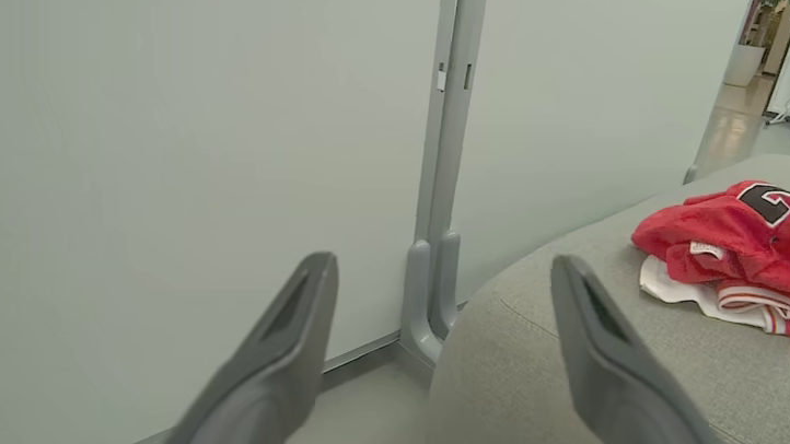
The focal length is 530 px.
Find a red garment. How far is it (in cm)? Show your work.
Location: (776, 236)
Edges: (746, 280), (765, 182)
Size in pixels = √((765 − 746)² + (280 − 182)²) = 100 px
True size ≈ 8.8 cm
Distance from the camera = focal length × true size / size in pixels = 530 × 8.8 / 100 = 46.6 cm
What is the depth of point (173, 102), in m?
0.481
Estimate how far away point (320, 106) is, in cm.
59.3
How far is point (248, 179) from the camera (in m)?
0.567
